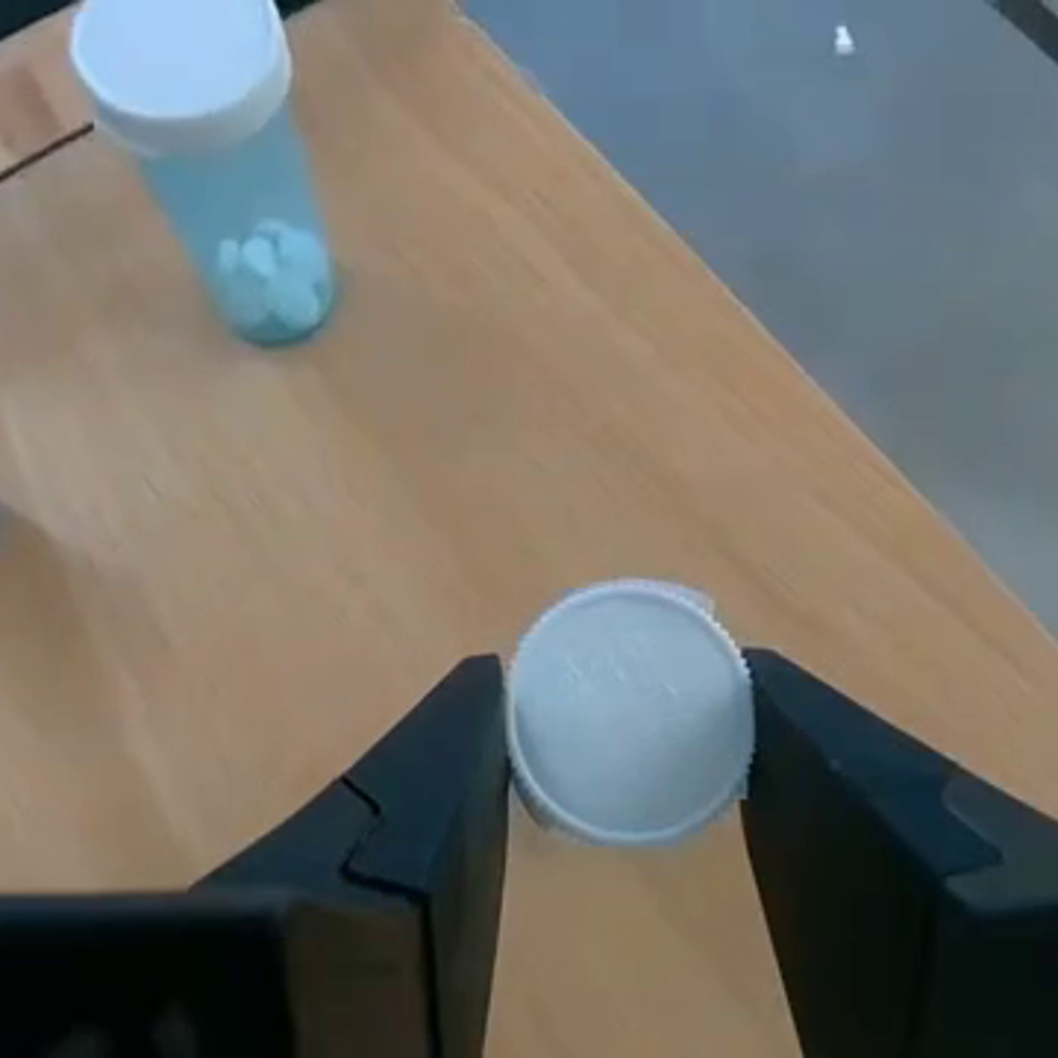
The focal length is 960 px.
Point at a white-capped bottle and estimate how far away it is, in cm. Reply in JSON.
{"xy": [627, 715], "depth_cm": 8.8}
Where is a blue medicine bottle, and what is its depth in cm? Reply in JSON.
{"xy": [213, 148], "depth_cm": 11.1}
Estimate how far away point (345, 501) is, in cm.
15.8
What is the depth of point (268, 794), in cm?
14.4
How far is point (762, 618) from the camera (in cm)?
15.6
